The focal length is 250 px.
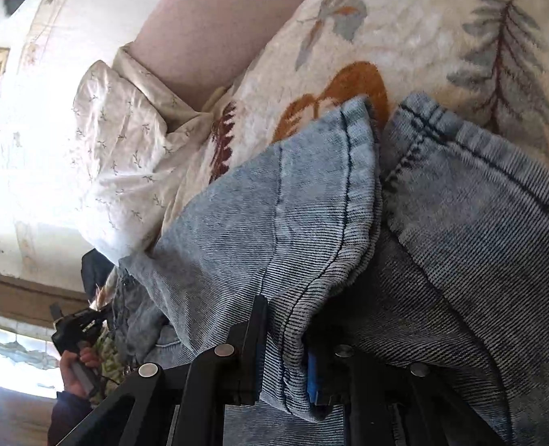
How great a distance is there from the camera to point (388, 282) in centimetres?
8.8

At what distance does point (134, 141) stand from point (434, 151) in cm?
36.1

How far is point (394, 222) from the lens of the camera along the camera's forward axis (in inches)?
3.65

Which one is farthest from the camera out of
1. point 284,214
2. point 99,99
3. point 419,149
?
point 99,99

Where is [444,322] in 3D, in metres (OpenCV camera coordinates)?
(0.060, 0.034, 0.067)

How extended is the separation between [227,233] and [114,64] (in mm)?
411

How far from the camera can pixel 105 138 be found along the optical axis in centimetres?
31.9

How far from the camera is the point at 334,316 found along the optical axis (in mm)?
98

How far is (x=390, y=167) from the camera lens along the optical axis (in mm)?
100

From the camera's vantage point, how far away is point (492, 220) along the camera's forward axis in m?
0.060

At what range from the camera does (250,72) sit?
11.47 inches

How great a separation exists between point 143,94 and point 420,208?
0.398 metres

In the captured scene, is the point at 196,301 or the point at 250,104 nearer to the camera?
the point at 196,301

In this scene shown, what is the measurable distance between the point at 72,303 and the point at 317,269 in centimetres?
146.8

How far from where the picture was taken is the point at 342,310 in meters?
0.098

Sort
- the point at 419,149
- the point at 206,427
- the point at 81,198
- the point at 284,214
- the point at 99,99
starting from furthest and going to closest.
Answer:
1. the point at 81,198
2. the point at 99,99
3. the point at 284,214
4. the point at 419,149
5. the point at 206,427

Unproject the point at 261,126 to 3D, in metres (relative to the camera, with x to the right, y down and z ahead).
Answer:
(-0.012, -0.089, 0.217)

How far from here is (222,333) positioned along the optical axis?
0.430 feet

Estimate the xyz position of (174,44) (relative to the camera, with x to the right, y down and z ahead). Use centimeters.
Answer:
(-15.4, -27.6, 28.5)

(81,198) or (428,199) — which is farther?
(81,198)

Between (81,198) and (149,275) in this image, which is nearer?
(149,275)

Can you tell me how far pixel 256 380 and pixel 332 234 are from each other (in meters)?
0.063
